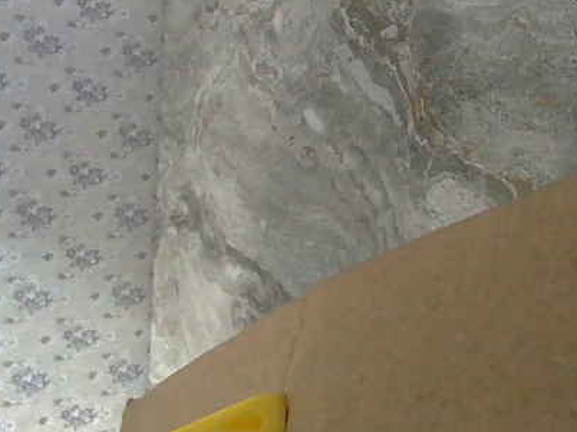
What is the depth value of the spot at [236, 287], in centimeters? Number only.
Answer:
53.6
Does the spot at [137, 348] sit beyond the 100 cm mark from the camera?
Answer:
no
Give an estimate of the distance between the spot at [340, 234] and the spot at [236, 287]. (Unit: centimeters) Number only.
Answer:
19.0
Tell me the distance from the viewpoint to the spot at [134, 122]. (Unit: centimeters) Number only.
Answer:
80.6
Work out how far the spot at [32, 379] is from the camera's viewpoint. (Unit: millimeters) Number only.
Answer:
771
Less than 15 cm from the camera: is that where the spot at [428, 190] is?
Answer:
no
